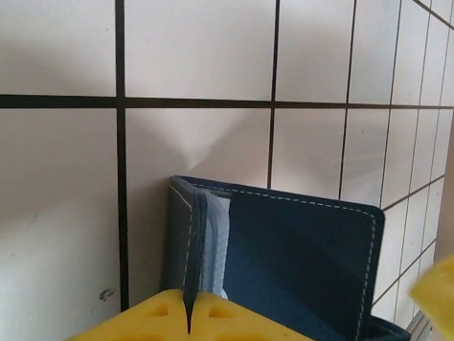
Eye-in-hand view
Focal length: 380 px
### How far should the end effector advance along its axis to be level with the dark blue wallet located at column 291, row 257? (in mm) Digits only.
47

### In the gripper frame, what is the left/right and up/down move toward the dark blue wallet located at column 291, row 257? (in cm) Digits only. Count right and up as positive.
+3.9, -2.0

